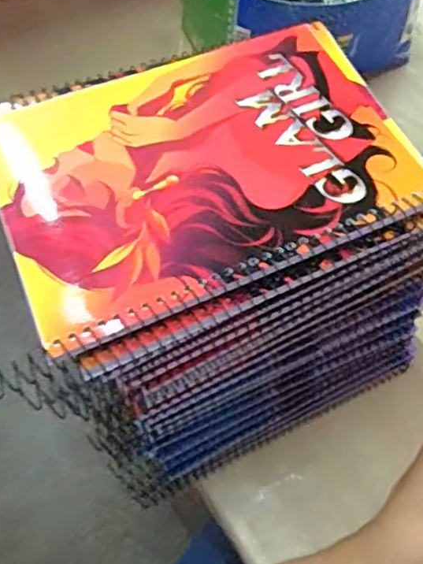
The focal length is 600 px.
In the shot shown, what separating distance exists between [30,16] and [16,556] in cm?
114.9

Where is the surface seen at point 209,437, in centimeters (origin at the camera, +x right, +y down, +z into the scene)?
(0.0, 10.1, 40.5)

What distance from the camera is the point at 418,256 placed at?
34.5 cm

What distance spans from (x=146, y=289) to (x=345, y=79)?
172 millimetres

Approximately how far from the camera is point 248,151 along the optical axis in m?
0.306

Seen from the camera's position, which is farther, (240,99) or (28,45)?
(28,45)

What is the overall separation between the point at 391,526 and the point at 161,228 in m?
0.182

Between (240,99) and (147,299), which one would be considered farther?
(240,99)

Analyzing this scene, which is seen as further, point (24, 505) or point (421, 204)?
point (24, 505)

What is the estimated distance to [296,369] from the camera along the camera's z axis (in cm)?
38.8

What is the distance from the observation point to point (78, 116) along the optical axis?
320 mm

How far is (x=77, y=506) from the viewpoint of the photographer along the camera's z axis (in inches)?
57.14

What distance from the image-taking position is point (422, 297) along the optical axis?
0.385 m

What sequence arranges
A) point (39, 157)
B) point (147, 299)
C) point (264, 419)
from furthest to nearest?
point (264, 419) → point (39, 157) → point (147, 299)

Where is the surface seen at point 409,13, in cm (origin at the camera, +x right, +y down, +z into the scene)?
(20.2, -27.6, 58.7)

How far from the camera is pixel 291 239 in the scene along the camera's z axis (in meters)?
0.274

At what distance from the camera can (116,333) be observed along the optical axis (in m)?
0.259

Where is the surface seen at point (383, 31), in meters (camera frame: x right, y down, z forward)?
(0.169, -0.248, 0.570)

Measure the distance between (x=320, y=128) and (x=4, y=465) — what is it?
140.7 centimetres

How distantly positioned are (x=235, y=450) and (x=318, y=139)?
231mm

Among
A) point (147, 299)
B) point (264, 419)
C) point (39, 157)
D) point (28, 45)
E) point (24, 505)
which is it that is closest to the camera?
point (147, 299)

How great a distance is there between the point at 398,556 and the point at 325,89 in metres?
0.243

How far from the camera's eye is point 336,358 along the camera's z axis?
0.399m
